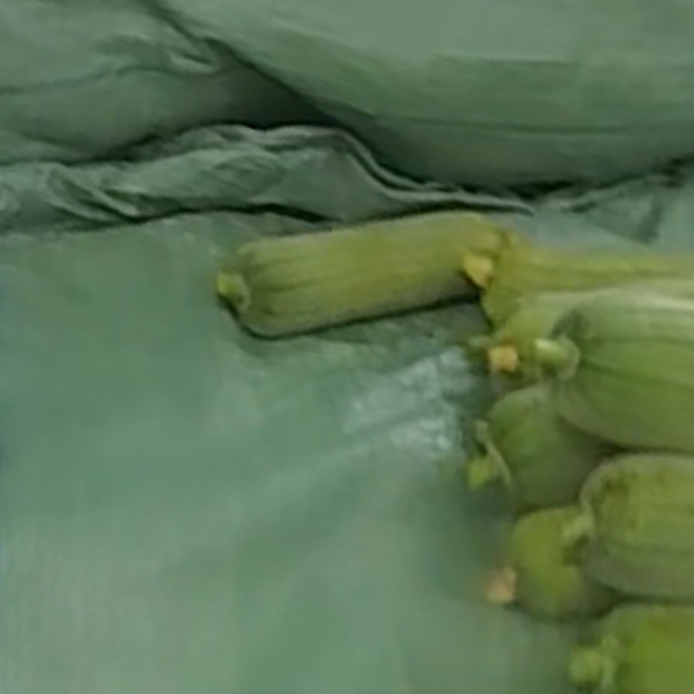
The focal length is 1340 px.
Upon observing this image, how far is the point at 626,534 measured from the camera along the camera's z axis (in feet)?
2.099

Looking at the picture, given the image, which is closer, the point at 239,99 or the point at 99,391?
the point at 99,391

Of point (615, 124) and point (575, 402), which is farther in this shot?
point (615, 124)

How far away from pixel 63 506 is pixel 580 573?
26.7 centimetres

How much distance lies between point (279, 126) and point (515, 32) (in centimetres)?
17.6

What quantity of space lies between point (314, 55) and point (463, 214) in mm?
171

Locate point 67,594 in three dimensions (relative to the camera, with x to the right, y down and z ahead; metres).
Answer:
(-0.137, 0.121, 0.667)

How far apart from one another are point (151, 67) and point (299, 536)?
0.357 metres

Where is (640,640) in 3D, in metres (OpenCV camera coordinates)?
(0.137, 0.137, 0.647)

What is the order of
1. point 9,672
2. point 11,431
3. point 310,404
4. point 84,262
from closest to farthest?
point 9,672 < point 11,431 < point 310,404 < point 84,262

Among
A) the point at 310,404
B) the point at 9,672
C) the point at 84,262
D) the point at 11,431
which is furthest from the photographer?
the point at 84,262

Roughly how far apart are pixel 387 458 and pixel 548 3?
1.179 feet

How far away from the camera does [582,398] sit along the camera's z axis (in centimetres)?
65.0

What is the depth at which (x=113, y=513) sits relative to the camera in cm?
69.6

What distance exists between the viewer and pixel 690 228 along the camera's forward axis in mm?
993

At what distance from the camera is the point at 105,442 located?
2.462 feet

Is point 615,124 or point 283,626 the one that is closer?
point 283,626

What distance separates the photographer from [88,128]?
0.923m

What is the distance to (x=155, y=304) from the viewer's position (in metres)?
0.872

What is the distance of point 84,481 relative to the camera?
2.328 ft

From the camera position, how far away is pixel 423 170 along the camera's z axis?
3.268ft

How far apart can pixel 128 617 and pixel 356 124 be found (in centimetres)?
40.9

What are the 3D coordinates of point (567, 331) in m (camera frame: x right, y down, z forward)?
(0.107, -0.008, 0.658)
